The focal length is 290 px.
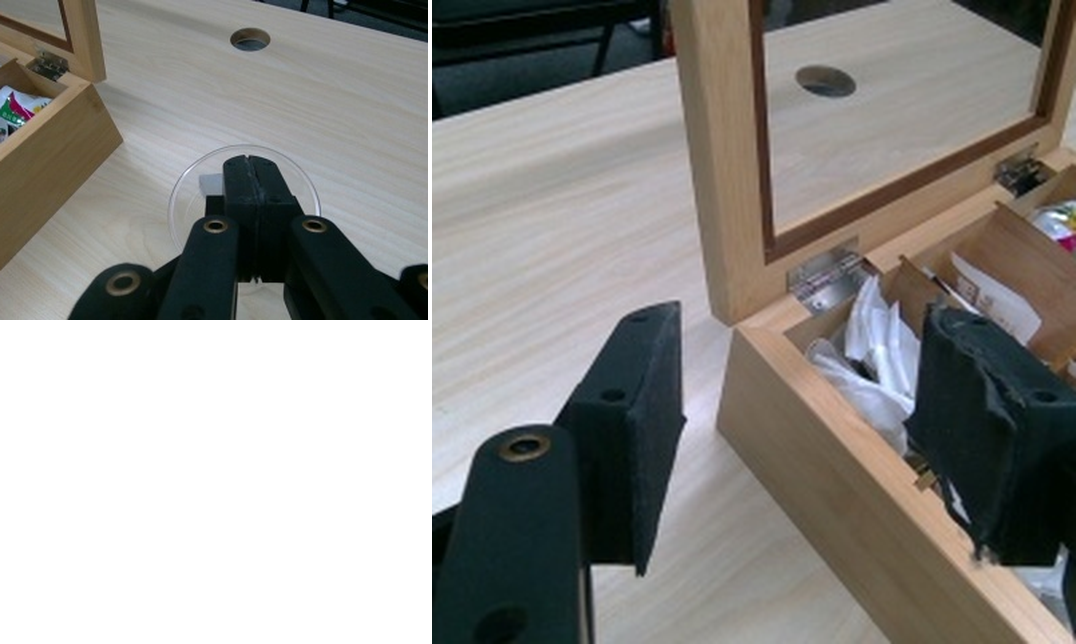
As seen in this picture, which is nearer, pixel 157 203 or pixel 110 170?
pixel 157 203

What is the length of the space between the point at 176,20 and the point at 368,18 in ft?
4.499

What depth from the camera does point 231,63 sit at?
0.338 meters

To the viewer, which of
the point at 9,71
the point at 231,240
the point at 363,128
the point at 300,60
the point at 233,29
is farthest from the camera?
the point at 233,29

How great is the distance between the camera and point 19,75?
0.820 feet

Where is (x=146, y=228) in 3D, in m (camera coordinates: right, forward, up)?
(-0.054, 0.233, -0.055)

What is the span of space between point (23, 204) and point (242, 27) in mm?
317

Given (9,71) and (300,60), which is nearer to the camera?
(9,71)

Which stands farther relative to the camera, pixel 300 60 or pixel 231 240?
pixel 300 60

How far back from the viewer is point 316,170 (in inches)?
9.87

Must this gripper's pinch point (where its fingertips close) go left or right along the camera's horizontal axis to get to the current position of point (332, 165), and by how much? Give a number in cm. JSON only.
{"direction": "right", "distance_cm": 9.2}

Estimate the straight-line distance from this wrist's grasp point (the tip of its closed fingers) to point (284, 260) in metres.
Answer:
0.041

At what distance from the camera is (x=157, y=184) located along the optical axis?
255mm

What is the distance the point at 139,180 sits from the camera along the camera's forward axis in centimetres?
25.9

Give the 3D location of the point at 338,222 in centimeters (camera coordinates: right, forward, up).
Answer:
(9.7, 22.2, -4.8)

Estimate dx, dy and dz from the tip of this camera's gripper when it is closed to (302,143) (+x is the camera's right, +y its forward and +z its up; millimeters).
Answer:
(71, 156, 22)

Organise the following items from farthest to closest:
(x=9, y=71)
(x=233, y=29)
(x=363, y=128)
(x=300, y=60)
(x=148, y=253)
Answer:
(x=233, y=29)
(x=300, y=60)
(x=363, y=128)
(x=9, y=71)
(x=148, y=253)

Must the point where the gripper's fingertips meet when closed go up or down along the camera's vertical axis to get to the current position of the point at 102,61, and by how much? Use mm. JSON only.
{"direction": "up", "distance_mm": 81}

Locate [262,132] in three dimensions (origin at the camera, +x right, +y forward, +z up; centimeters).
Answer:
(4.7, 27.8, 2.6)

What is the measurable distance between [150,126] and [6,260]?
16.2 centimetres

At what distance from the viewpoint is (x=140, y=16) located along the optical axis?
1.336 feet

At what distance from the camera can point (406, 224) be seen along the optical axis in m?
0.217

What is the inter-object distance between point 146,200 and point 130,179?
1.09 inches

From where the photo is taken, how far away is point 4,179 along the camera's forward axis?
19.5cm

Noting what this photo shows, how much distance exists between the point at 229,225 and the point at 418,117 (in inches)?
11.33

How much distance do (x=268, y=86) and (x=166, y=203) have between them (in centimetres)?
16.6

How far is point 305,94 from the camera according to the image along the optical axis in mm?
303
